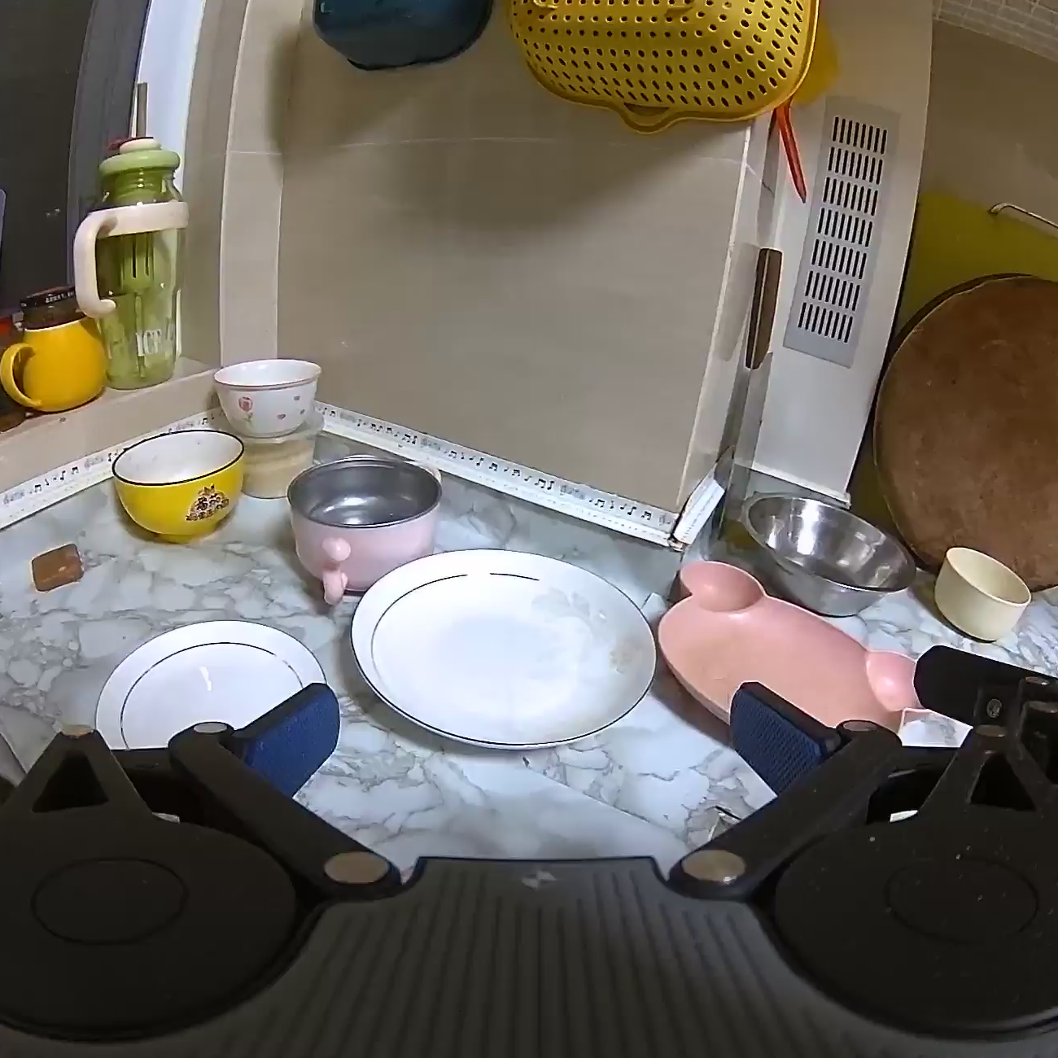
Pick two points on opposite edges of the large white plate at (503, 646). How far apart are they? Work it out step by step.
Actual size ≈ 19.7 cm
Edge pixels: (349, 634), (655, 666)
Size in the image = √((655 − 349)² + (666 − 634)²) = 308 px
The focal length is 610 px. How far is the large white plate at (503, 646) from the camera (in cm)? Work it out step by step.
Depth = focal length × actual size ÷ size in the image = 610 × 19.7 ÷ 308 = 39.0 cm
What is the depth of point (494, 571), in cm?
47.6
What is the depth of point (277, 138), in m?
0.498
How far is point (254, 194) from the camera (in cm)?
51.2
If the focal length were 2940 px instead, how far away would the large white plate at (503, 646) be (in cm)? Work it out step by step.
Depth = focal length × actual size ÷ size in the image = 2940 × 19.7 ÷ 308 = 188.0 cm
